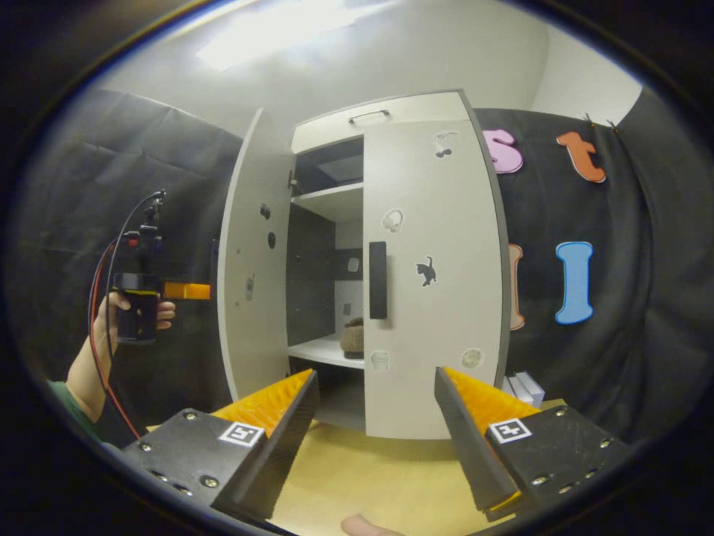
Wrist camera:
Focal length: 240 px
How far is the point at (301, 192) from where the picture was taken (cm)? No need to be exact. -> around 63 cm
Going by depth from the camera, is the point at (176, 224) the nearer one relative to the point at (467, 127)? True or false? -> false
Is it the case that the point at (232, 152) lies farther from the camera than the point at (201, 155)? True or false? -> true
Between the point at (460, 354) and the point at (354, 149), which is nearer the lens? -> the point at (460, 354)
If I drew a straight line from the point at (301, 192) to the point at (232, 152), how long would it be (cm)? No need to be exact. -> around 54 cm
